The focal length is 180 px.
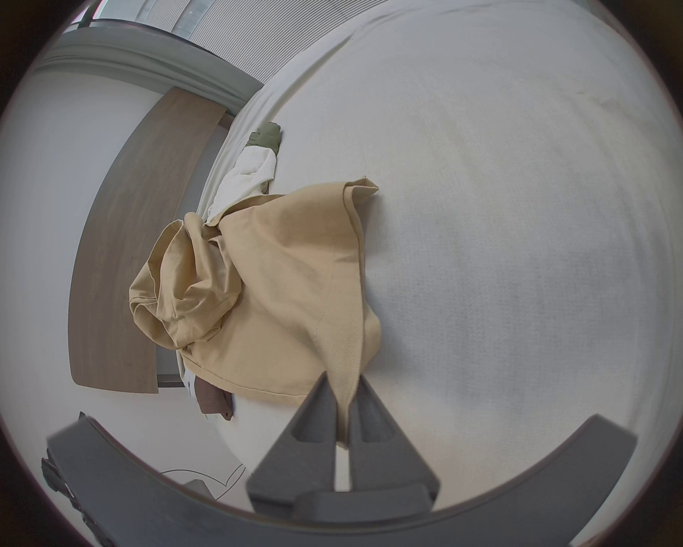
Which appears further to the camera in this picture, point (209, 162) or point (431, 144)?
point (209, 162)

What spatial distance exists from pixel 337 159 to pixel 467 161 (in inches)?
4.97

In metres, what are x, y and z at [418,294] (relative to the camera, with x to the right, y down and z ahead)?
(0.048, 0.013, 0.108)

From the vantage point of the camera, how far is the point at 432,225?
0.11 metres

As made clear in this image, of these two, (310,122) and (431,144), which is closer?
(431,144)

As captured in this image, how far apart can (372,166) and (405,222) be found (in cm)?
6.4

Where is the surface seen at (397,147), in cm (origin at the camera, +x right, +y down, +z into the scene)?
(4.8, -10.6, 13.2)

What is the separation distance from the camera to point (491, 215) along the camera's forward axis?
87 mm

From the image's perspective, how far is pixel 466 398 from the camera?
7.8cm

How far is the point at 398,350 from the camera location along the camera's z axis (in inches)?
4.27

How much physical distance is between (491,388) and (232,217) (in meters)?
0.24

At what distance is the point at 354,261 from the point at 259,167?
0.24m

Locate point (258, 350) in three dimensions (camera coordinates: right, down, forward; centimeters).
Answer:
(-7.7, 7.2, 15.8)

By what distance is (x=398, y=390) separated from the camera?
0.10 meters

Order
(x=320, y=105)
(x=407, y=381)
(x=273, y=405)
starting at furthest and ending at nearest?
(x=320, y=105), (x=273, y=405), (x=407, y=381)

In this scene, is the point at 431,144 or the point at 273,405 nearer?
the point at 431,144

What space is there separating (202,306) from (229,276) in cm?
4.4

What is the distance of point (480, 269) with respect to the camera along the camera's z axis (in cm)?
8.8

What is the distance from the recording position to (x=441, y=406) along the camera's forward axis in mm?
85

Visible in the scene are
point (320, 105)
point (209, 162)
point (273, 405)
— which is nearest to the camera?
point (273, 405)

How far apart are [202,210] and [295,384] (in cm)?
74.2

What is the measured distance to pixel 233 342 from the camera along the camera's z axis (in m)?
0.18

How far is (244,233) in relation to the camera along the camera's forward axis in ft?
0.51
